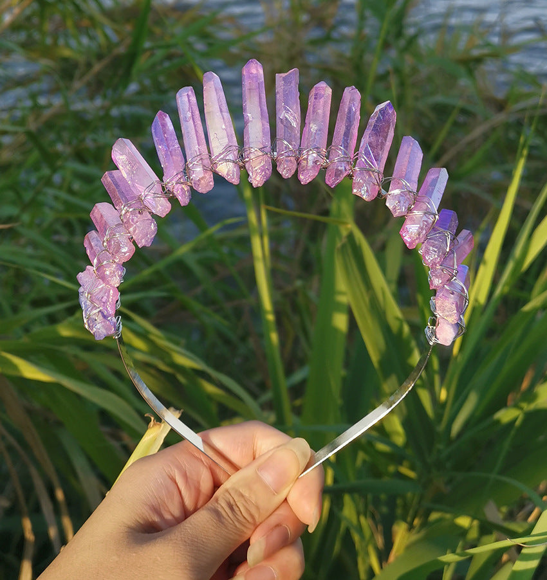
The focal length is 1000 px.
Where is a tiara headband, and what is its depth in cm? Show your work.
Position in the image: (257, 162)
Opposite edges: (96, 204), (456, 217)
Size in the image = √((456 − 96)² + (217 − 204)²) = 360 px
Physical size ≈ 13.7 cm
Distance = focal length × physical size / size in the image = 1000 × 13.7 / 360 = 38.1 cm
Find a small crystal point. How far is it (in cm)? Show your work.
Position in the image: (255, 124)
Opposite edges: (251, 58), (259, 186)
Size in the image = √((259 − 251)² + (186 − 58)²) = 128 px
Physical size ≈ 4.8 cm
Distance = focal length × physical size / size in the image = 1000 × 4.8 / 128 = 37.5 cm
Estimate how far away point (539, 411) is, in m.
0.404
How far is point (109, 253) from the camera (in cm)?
38.3
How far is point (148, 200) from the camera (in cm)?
38.0
